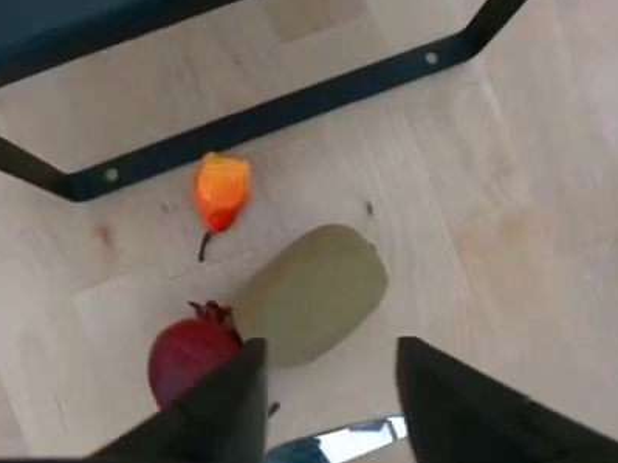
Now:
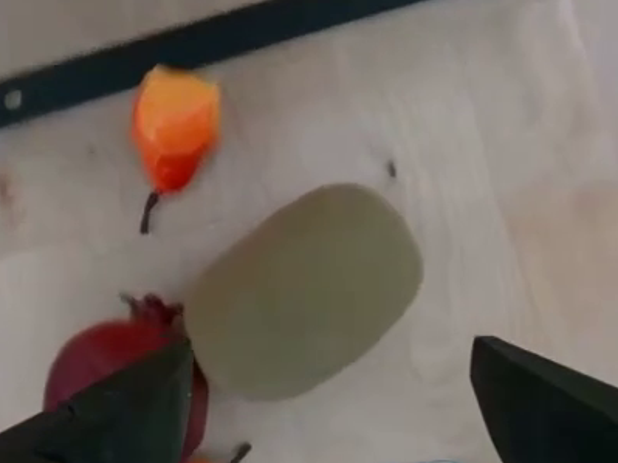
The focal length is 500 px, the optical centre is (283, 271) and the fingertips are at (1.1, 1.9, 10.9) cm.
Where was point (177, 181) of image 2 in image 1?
[223, 226]
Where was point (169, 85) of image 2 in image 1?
[218, 164]
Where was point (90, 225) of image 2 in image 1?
[165, 256]
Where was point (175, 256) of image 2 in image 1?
[223, 274]
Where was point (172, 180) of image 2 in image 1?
[220, 225]
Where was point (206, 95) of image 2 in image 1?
[242, 168]
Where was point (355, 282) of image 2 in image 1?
[344, 288]
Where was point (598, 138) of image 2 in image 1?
[517, 180]
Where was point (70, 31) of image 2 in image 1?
[147, 126]
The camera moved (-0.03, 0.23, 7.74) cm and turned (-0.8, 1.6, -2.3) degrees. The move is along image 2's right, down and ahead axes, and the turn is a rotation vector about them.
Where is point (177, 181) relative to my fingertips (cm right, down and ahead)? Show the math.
Same point in image 1: (223, 226)
Lens distortion: small
Corrected for the turn = (223, 226) rotated by (0.8, -1.6, 2.3) degrees = (211, 216)
Shift in y = 216 - 181 = 35 px
Pixels from centre = 216 - 271 = -55 px
Depth = (focal length * move down - pixels from centre * move ahead) / shift = (500 * 0.23 - (-55) * 7.74) / 35 = (115 - (-425.7)) / 35 = 540.7 / 35 = 15.4 cm
Right of the camera = (x - centre x) * depth / focal length = (177 - 283) * 15.4 / 500 = -3.3 cm
Down from the camera = (y - centre y) * depth / focal length = (181 - 271) * 15.4 / 500 = -2.8 cm
Offset = (right, down, depth) - fingertips = (-3.3, -2.8, 15.4) - (1.1, 1.9, 10.9) = (-4.4, -4.7, 4.5) cm
Between the fingers? no
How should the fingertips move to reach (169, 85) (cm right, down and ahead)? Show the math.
Same point in image 1: (218, 164)
Lens distortion: small
Corrected for the turn = (218, 164) rotated by (0.8, -1.6, 2.3) degrees = (208, 153)
Shift in y = 153 - 85 = 68 px
Pixels from centre = 153 - 271 = -118 px
Depth = (focal length * move down - pixels from centre * move ahead) / shift = (500 * 0.23 - (-118) * 7.74) / 68 = (115 - (-913.32)) / 68 = 1028.32 / 68 = 15.1 cm
Right of the camera = (x - centre x) * depth / focal length = (169 - 283) * 15.1 / 500 = -3.4 cm
Down from the camera = (y - centre y) * depth / focal length = (85 - 271) * 15.1 / 500 = -5.6 cm
Offset = (right, down, depth) - fingertips = (-3.4, -5.6, 15.1) - (1.1, 1.9, 10.9) = (-4.5, -7.5, 4.2) cm
Between the fingers? no
